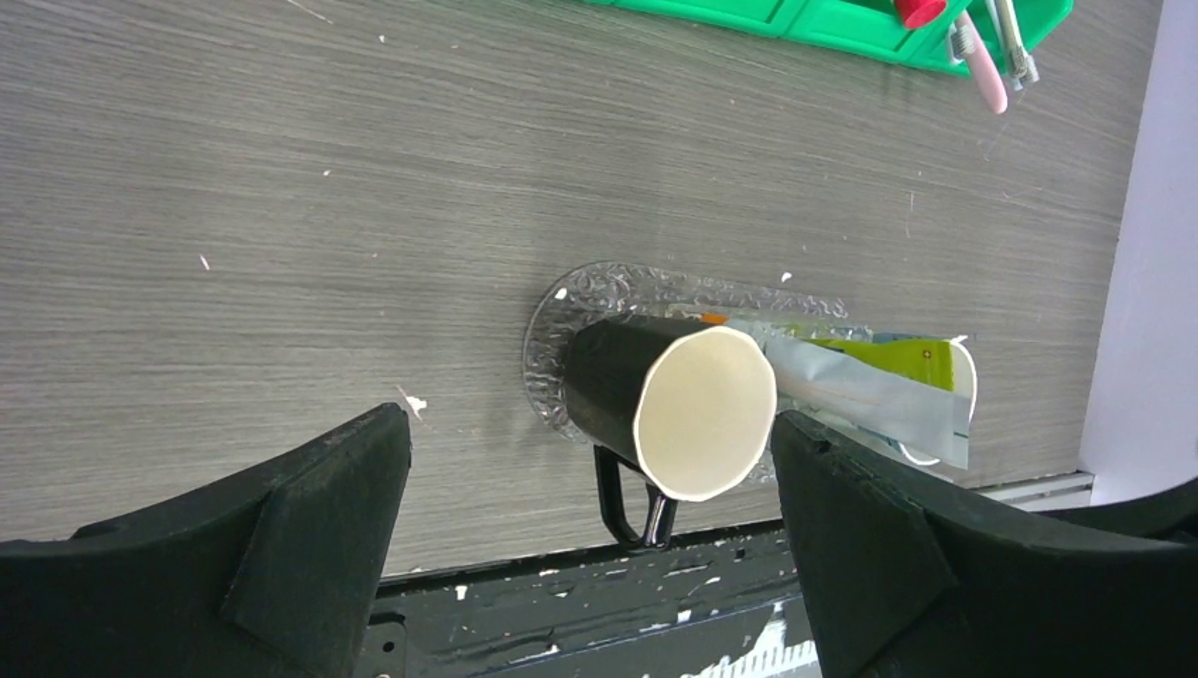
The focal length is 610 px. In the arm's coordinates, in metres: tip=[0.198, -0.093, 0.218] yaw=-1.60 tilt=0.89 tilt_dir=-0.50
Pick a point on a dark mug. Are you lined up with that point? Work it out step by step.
Dark mug: pixel (671, 389)
Going straight down, the gripper lands at: (405, 340)
Error right in the picture ≈ 0.094 m
Error up in the picture ≈ -0.016 m
Picture right, in the arm's axes = (cos(yaw), sin(yaw)) = (cos(-1.60), sin(-1.60)) = (-0.029, -1.000)
Picture up, in the arm's axes = (-sin(yaw), cos(yaw)) = (1.000, -0.029)
Move = error right × picture right + error up × picture up = 0.094 × (-0.029, -1.000) + (-0.016) × (1.000, -0.029) = (-0.019, -0.094) m
Target = tip + move = (0.198, -0.093) + (-0.019, -0.094) = (0.179, -0.187) m
Distance to move = √((-0.019)² + (-0.094)²) = 0.096 m
Lined up (within 0.02 m)? 0.096 ≥ 0.02, so no
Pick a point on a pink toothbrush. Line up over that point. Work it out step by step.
Pink toothbrush: pixel (967, 43)
Going straight down, the gripper lands at: (405, 340)
Error right in the picture ≈ 0.365 m
Error up in the picture ≈ 0.196 m
Picture right, in the arm's axes = (cos(yaw), sin(yaw)) = (cos(-1.60), sin(-1.60)) = (-0.029, -1.000)
Picture up, in the arm's axes = (-sin(yaw), cos(yaw)) = (1.000, -0.029)
Move = error right × picture right + error up × picture up = 0.365 × (-0.029, -1.000) + 0.196 × (1.000, -0.029) = (0.185, -0.371) m
Target = tip + move = (0.198, -0.093) + (0.185, -0.371) = (0.383, -0.464) m
Distance to move = √(0.185² + (-0.371)²) = 0.415 m
Lined up before the move (within 0.02 m)? 0.415 ≥ 0.02, so no
